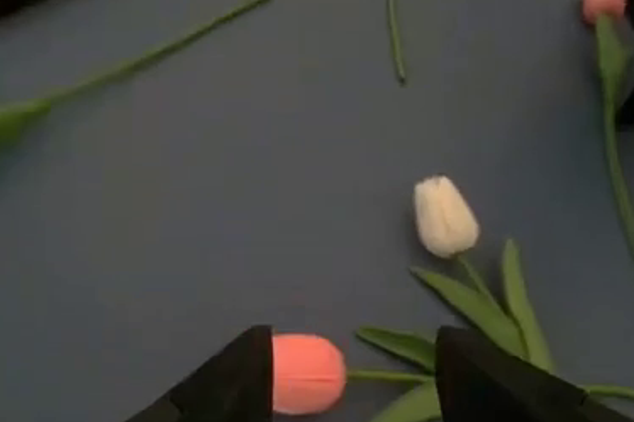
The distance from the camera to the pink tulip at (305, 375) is 23.7 centimetres.
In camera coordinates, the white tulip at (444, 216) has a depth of 30.0 centimetres.
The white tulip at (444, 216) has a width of 3.2 centimetres.
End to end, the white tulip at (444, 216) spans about 4.6 centimetres.
